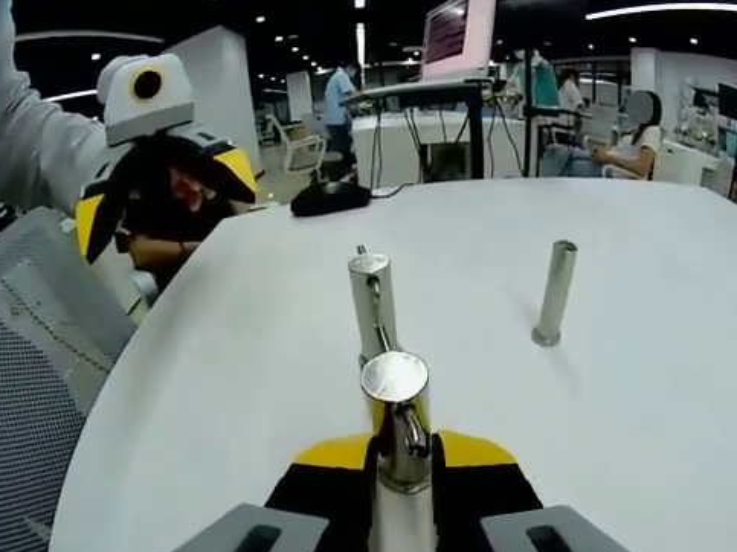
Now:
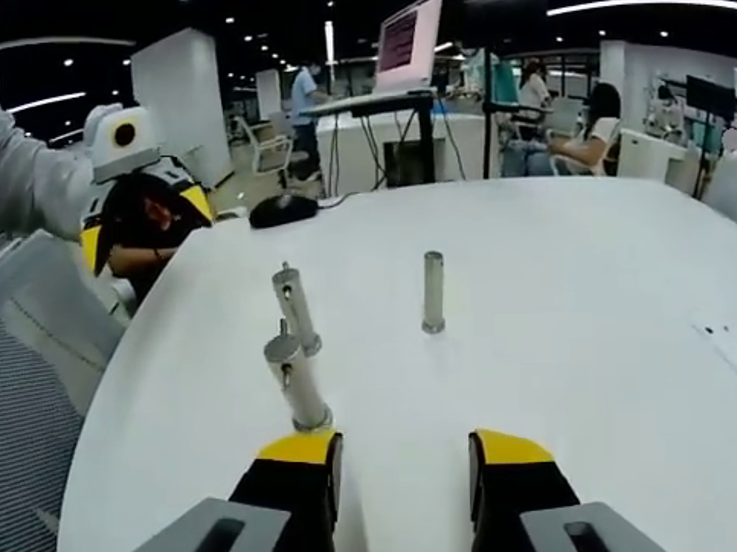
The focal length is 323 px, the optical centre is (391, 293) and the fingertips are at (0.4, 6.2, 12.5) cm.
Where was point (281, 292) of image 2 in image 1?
[363, 284]
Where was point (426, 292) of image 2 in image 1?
[547, 293]
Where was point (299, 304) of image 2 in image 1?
[386, 302]
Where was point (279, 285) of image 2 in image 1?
[360, 275]
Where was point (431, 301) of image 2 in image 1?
[550, 305]
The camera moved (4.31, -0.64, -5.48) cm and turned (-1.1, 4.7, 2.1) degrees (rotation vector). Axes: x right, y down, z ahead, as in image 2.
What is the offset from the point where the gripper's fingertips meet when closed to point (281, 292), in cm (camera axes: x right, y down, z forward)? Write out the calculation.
Same point in image 1: (363, 284)
Lens distortion: too large to triangulate
Estimated depth ≈ 20.2 cm
Right of the camera ≈ -7.1 cm
Down from the camera ≈ -0.1 cm
Offset = (right, down, depth) - fingertips = (-7.1, -0.1, 20.2) - (0.4, 6.2, 12.5) = (-7.5, -6.3, 7.7) cm
Between the fingers? no
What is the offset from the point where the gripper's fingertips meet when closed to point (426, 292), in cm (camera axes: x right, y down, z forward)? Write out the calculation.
Same point in image 1: (547, 293)
Lens distortion: too large to triangulate
Estimated depth ≈ 23.0 cm
Right of the camera = (x - centre x) · depth / focal length = (426 - 391) · 23.0 / 323 = 2.5 cm
Down from the camera = (y - centre y) · depth / focal length = (292 - 293) · 23.0 / 323 = -0.1 cm
Offset = (right, down, depth) - fingertips = (2.5, -0.1, 23.0) - (0.4, 6.2, 12.5) = (2.1, -6.3, 10.5) cm
Between the fingers? no
